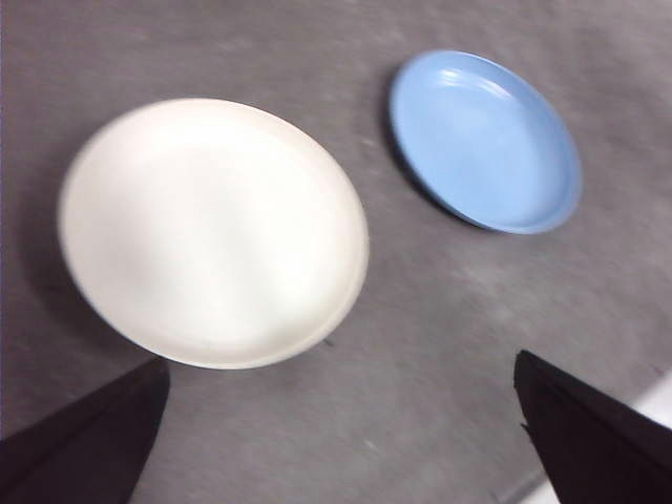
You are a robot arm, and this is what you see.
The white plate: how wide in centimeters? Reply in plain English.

In reality, the white plate is 20.8cm wide.

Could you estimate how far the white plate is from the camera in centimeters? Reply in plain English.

In camera coordinates, the white plate has a depth of 34.3cm.

